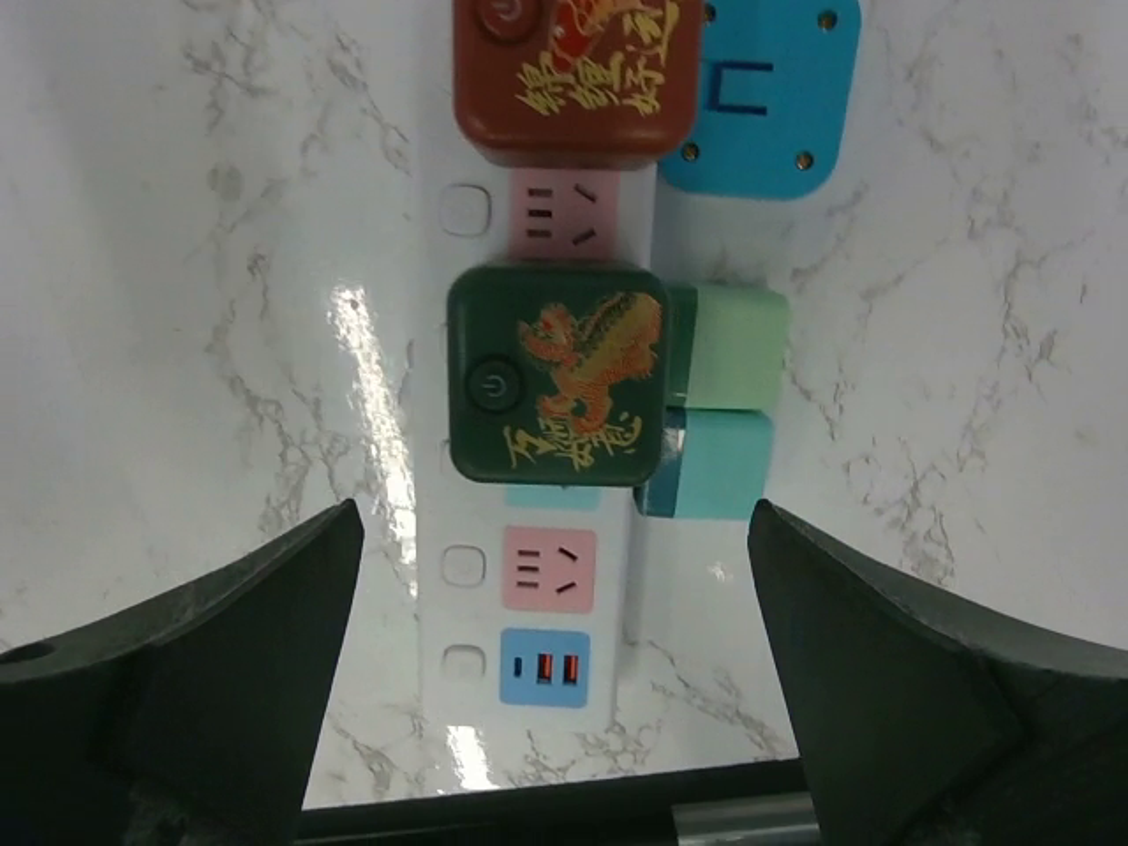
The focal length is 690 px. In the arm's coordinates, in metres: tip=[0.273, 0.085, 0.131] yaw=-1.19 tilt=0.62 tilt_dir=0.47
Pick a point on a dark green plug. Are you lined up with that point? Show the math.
Dark green plug: pixel (559, 374)
Where the gripper would land if lowered vertically: (560, 472)
Error right in the image: about 0.000 m
Error up in the image: about 0.026 m
Image right, in the arm's axes = (cos(yaw), sin(yaw)) = (cos(-1.19), sin(-1.19)) = (0.372, -0.928)
Image up, in the arm's axes = (-sin(yaw), cos(yaw)) = (0.928, 0.372)
Move = error right * image right + error up * image up = 0.000 * (0.372, -0.928) + 0.026 * (0.928, 0.372) = (0.024, 0.010) m
Goal = tip + move = (0.273, 0.085) + (0.024, 0.010) = (0.297, 0.095) m
Distance to move = sqrt(0.024^2 + 0.010^2) = 0.026 m
Lined up (within 0.02 m)? 0.026 >= 0.02, so no
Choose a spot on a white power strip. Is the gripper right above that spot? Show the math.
White power strip: pixel (550, 584)
Where the gripper would land if lowered vertically: (560, 472)
Error right in the image: about -0.007 m
Error up in the image: about -0.063 m
Image right, in the arm's axes = (cos(yaw), sin(yaw)) = (cos(-1.19), sin(-1.19)) = (0.372, -0.928)
Image up, in the arm's axes = (-sin(yaw), cos(yaw)) = (0.928, 0.372)
Move = error right * image right + error up * image up = -0.007 * (0.372, -0.928) + (-0.063) * (0.928, 0.372) = (-0.061, -0.017) m
Goal = tip + move = (0.273, 0.085) + (-0.061, -0.017) = (0.212, 0.068) m
Distance to move = sqrt((-0.061)^2 + (-0.017)^2) = 0.063 m
Lined up (within 0.02 m)? 0.063 >= 0.02, so no
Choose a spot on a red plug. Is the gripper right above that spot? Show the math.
Red plug: pixel (568, 73)
Where the gripper would land if lowered vertically: (560, 472)
Error right in the image: about 0.002 m
Error up in the image: about 0.095 m
Image right, in the arm's axes = (cos(yaw), sin(yaw)) = (cos(-1.19), sin(-1.19)) = (0.372, -0.928)
Image up, in the arm's axes = (-sin(yaw), cos(yaw)) = (0.928, 0.372)
Move = error right * image right + error up * image up = 0.002 * (0.372, -0.928) + 0.095 * (0.928, 0.372) = (0.089, 0.033) m
Goal = tip + move = (0.273, 0.085) + (0.089, 0.033) = (0.362, 0.118) m
Distance to move = sqrt(0.089^2 + 0.033^2) = 0.095 m
Lined up (within 0.02 m)? 0.095 >= 0.02, so no
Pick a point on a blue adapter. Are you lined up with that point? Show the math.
Blue adapter: pixel (762, 97)
Where the gripper would land if lowered vertically: (560, 472)
Error right in the image: about 0.059 m
Error up in the image: about 0.102 m
Image right, in the arm's axes = (cos(yaw), sin(yaw)) = (cos(-1.19), sin(-1.19)) = (0.372, -0.928)
Image up, in the arm's axes = (-sin(yaw), cos(yaw)) = (0.928, 0.372)
Move = error right * image right + error up * image up = 0.059 * (0.372, -0.928) + 0.102 * (0.928, 0.372) = (0.117, -0.017) m
Goal = tip + move = (0.273, 0.085) + (0.117, -0.017) = (0.390, 0.068) m
Distance to move = sqrt(0.117^2 + (-0.017)^2) = 0.118 m
Lined up (within 0.02 m)? 0.118 >= 0.02, so no
